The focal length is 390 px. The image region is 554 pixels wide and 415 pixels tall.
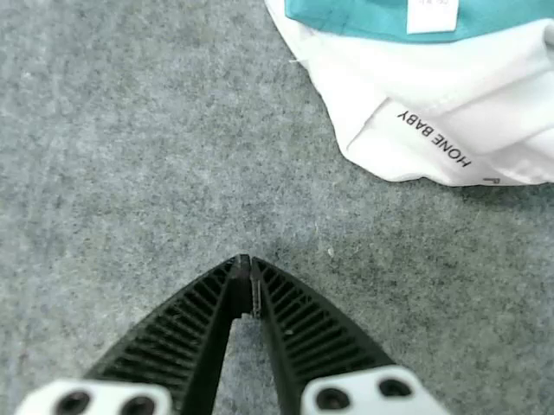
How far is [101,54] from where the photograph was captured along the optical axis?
0.166 meters

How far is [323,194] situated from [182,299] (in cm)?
7.0

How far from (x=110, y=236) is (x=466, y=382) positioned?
0.143m

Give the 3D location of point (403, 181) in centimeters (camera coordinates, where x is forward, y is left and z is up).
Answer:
(14.7, -5.1, 0.8)

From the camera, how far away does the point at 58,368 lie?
0.155 metres

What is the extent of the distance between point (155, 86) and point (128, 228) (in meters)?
0.060

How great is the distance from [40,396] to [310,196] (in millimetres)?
105

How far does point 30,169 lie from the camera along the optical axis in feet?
0.542

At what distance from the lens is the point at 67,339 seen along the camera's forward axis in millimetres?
156

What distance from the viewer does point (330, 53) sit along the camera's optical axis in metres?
0.138

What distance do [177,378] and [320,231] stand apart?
0.082 metres

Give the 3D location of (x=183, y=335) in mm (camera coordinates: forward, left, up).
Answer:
(94, 20, -32)

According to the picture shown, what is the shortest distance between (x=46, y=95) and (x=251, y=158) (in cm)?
9.2

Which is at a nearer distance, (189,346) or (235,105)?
(189,346)

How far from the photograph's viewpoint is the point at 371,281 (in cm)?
14.5

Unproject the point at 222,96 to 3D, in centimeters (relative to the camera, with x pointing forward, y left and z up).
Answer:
(16.0, 1.7, 4.3)

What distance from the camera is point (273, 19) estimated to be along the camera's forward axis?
0.510 ft

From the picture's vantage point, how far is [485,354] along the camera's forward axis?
0.134 metres

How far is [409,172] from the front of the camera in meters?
0.137
